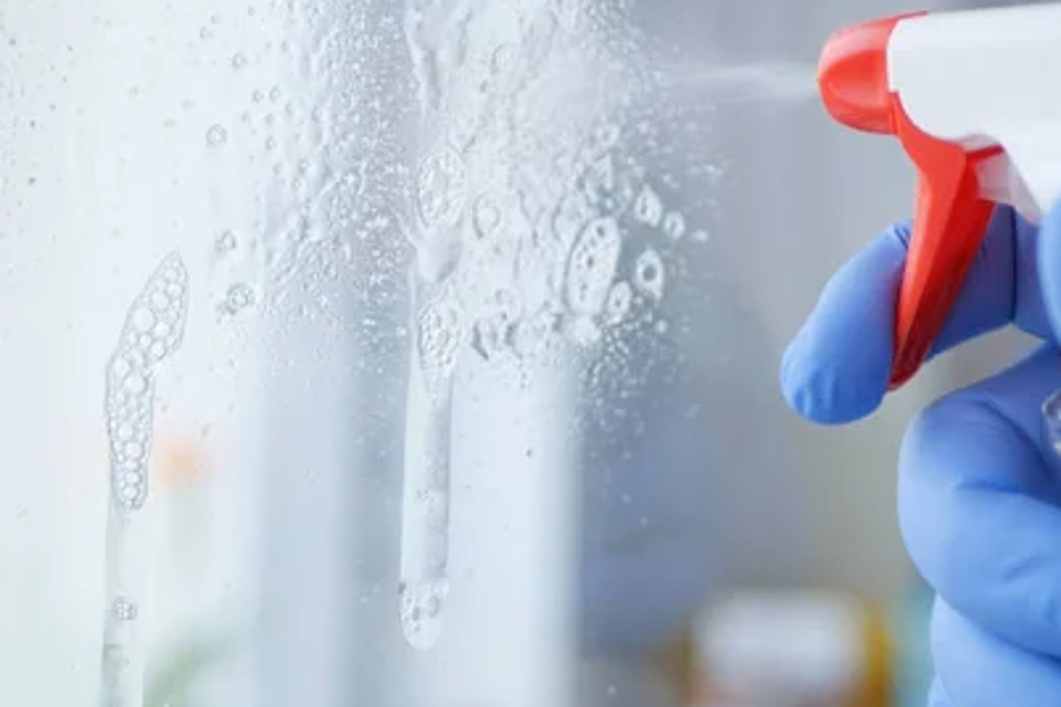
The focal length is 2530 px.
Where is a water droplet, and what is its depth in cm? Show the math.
Position in the image: (592, 265)
Edges: (579, 309), (605, 217)
Apparent span = √((605 − 579)² + (309 − 217)²) = 96 px
Physical span ≈ 1.2 cm
Distance = focal length × physical span ÷ apparent span = 2530 × 1.2 ÷ 96 = 31.6 cm
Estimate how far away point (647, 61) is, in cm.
32.2
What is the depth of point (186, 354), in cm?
27.8
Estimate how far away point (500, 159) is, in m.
0.30
